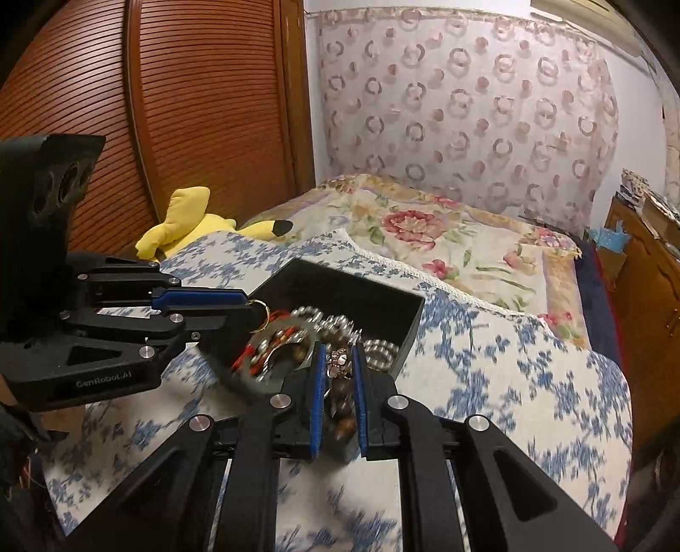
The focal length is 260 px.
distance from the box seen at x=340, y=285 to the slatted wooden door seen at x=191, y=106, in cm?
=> around 91.2 cm
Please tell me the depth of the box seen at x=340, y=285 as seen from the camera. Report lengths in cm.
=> around 23.2 cm
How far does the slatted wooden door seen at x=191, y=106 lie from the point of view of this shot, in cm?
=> around 64.6 cm
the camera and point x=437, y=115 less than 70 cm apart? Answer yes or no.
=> no
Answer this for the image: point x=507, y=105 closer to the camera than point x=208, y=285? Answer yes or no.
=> no
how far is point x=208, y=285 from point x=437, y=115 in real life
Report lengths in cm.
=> around 187.3 cm
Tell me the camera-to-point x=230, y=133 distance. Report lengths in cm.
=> around 85.0 cm
